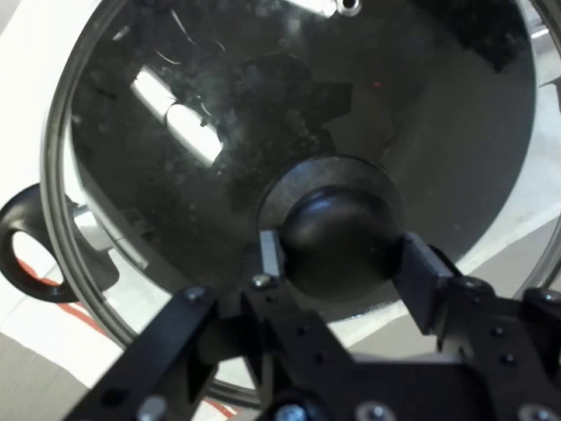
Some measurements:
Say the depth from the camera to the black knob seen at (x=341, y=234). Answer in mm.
Roughly 161 mm
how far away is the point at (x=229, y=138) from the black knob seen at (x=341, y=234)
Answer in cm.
Roughly 8.2 cm
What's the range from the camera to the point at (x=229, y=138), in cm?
Roughly 21.1 cm
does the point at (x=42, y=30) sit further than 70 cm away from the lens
No
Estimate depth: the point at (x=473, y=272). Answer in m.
Roughly 0.421 m
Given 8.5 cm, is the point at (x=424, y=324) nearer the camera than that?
No
